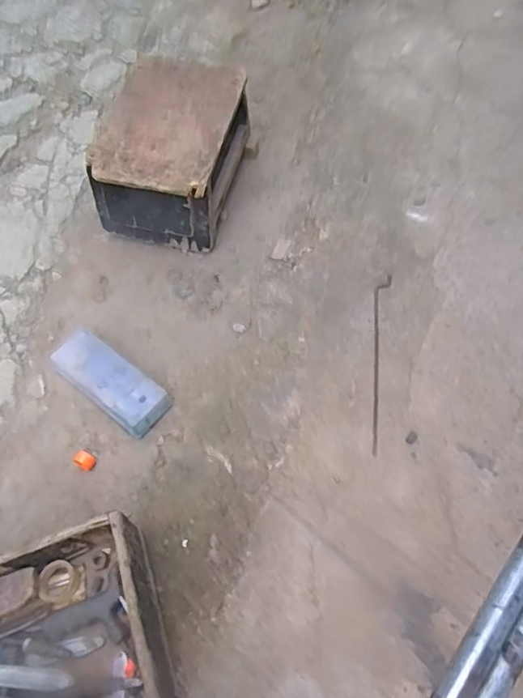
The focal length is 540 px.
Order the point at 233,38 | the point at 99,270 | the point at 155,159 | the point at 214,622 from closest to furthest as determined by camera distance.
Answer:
the point at 214,622
the point at 155,159
the point at 99,270
the point at 233,38

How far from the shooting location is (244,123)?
3.391 feet

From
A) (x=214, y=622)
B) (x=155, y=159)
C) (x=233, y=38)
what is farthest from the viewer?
(x=233, y=38)

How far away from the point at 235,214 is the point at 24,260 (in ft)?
1.328

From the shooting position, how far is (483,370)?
2.543 ft

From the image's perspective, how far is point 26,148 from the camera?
3.787ft

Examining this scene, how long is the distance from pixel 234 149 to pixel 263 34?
495 mm

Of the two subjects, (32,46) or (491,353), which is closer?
(491,353)

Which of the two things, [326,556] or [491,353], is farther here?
[491,353]

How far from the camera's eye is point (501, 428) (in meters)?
0.729

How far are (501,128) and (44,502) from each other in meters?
1.054

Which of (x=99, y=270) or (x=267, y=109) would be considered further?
(x=267, y=109)

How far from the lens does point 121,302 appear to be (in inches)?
37.81

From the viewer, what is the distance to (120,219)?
96.9 cm

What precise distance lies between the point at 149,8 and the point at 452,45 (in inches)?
30.40

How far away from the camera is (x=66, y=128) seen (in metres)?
1.177

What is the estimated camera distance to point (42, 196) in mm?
1087

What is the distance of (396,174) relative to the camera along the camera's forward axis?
39.39 inches

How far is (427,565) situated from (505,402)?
251 millimetres

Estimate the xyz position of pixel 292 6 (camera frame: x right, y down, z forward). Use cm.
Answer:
(7.9, -87.2, 136.9)

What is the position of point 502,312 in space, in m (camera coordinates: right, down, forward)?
(0.367, -0.056, 0.818)

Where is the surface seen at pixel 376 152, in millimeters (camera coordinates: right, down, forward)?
(222, -380, 1039)

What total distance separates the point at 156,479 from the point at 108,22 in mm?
1192
